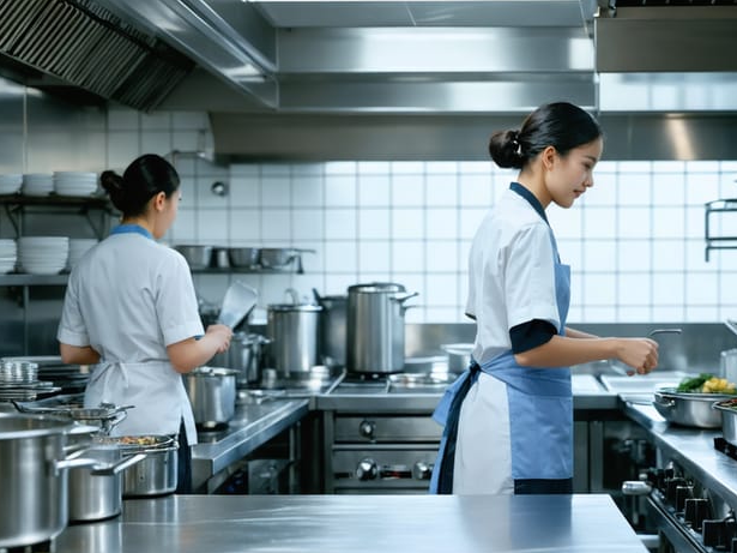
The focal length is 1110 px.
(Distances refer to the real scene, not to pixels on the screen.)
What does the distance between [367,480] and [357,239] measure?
1.23 metres

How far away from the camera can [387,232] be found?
15.8ft

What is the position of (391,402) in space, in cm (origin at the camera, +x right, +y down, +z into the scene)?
(8, 45, 396)

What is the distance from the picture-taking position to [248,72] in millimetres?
4001

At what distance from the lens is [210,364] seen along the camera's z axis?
4.52 m

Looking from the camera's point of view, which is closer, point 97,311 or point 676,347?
point 97,311

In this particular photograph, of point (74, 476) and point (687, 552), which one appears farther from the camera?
point (687, 552)

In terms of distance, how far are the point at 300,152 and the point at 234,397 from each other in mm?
1509

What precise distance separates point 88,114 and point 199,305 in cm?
96

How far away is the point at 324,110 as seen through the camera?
4436 millimetres

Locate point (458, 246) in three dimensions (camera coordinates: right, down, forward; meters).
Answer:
(0.39, -0.13, 4.80)

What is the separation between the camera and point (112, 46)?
3905 mm

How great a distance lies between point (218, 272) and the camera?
478cm

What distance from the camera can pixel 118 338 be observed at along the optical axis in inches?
116

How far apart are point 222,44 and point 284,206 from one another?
1.44m

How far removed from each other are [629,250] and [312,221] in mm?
1375

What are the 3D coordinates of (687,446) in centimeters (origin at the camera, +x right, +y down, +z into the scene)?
(81, 43, 282)

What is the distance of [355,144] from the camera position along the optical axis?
15.4 feet

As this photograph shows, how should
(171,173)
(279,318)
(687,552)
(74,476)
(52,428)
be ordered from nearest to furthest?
(52,428) < (74,476) < (687,552) < (171,173) < (279,318)

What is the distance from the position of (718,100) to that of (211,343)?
80.8 inches

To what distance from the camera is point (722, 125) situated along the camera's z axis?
181 inches

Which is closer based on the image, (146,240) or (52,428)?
(52,428)

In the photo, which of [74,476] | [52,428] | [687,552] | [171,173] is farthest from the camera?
[171,173]
